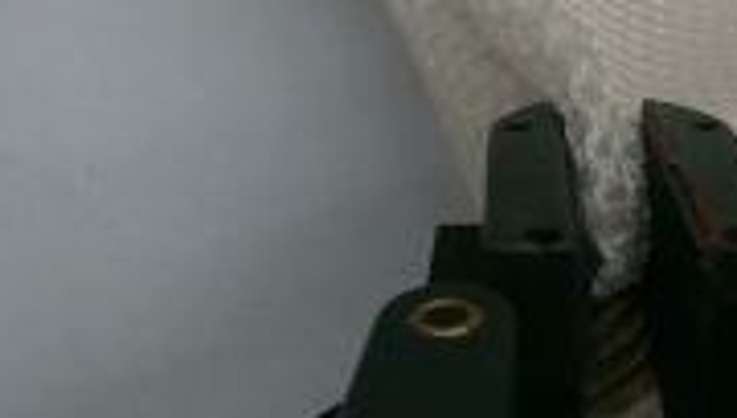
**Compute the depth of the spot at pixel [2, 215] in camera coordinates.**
About 0.139 m.

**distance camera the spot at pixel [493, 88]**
About 0.116 m.

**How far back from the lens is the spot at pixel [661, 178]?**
About 0.089 m.

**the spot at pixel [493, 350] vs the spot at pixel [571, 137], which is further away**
The spot at pixel [571, 137].

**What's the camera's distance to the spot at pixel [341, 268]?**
About 0.140 m.

